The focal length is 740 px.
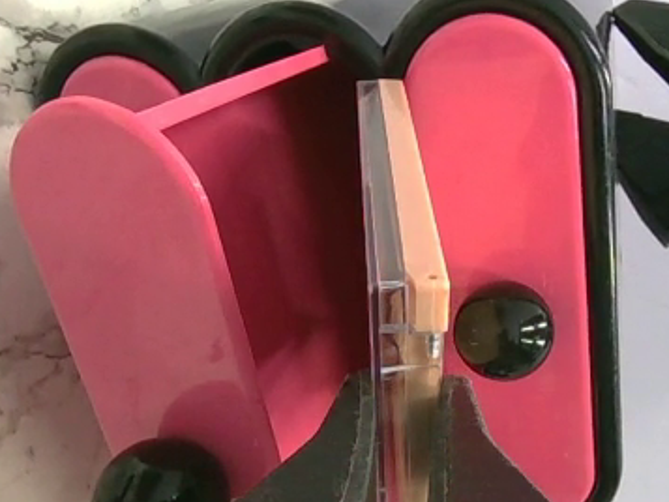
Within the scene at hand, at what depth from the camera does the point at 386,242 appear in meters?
0.13

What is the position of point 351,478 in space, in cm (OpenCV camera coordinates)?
(0.2, 2.8, 9.1)

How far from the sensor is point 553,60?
185mm

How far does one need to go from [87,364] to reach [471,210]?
0.11 m

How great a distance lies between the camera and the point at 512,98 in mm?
192

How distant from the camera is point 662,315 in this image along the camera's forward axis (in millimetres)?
577

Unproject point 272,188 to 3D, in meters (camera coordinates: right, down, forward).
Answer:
(-0.016, -0.017, 0.209)

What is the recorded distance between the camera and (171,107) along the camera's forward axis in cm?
15.4

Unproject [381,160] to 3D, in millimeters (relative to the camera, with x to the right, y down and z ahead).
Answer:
(10, -19, 155)

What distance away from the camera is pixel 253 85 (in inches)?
7.10

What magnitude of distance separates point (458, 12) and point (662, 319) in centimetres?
47.0

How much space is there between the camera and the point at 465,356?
0.681 ft

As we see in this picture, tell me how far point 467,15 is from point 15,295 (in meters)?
0.17

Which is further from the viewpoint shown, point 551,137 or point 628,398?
point 628,398

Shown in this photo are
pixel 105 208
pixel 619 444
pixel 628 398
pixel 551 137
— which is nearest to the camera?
pixel 105 208

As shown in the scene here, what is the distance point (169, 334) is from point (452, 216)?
0.09m

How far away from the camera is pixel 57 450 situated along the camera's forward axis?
0.857 feet

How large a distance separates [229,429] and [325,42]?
0.350 feet

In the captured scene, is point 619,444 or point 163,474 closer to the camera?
point 163,474

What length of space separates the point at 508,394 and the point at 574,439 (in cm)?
2.7

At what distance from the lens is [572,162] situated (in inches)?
7.63

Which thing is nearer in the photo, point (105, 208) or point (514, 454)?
point (105, 208)

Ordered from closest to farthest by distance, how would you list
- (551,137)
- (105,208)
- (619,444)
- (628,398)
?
(105,208) < (551,137) < (619,444) < (628,398)
